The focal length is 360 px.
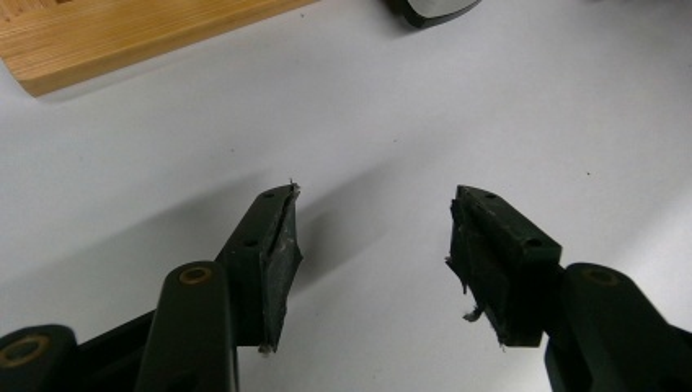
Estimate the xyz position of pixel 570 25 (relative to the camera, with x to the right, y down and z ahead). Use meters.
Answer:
(0.127, -0.097, 0.199)

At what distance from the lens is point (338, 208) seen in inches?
5.45

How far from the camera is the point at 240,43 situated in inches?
5.36

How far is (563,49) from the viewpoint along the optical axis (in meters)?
0.19

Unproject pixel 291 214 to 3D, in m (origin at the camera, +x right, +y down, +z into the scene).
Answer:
(-0.014, 0.005, 0.093)

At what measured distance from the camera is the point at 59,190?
0.362 feet

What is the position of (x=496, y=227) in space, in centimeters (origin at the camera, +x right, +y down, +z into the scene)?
(3.5, 0.7, 8.1)

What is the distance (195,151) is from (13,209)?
0.05 meters

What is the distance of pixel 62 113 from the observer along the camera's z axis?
11.4 centimetres

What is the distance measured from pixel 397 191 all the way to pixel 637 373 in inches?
4.12

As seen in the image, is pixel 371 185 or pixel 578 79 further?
pixel 578 79

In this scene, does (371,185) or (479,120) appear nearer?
(371,185)

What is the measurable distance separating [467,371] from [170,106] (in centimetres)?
15.4

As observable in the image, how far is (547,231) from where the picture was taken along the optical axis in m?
0.17

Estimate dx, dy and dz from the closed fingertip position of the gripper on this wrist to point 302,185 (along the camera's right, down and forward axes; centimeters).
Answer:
(-2.6, -1.2, 2.2)

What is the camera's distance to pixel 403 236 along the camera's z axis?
0.15m

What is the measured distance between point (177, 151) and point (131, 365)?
0.08m

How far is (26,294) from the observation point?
0.10 metres

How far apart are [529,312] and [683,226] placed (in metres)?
0.20

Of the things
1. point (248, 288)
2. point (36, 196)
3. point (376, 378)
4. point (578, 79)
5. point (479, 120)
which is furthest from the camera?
point (578, 79)

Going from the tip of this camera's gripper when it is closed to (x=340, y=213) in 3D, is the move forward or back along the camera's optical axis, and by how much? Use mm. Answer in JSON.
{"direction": "forward", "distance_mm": 25}

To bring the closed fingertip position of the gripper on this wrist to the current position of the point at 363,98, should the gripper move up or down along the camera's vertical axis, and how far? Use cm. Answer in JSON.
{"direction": "up", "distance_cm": 4.8}

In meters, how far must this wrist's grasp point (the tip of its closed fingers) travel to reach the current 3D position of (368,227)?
0.03

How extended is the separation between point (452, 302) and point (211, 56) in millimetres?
137

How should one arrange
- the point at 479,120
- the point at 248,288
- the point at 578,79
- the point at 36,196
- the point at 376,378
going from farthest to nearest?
the point at 578,79, the point at 479,120, the point at 376,378, the point at 36,196, the point at 248,288

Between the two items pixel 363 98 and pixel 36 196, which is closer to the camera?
pixel 36 196

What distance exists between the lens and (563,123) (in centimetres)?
18.5
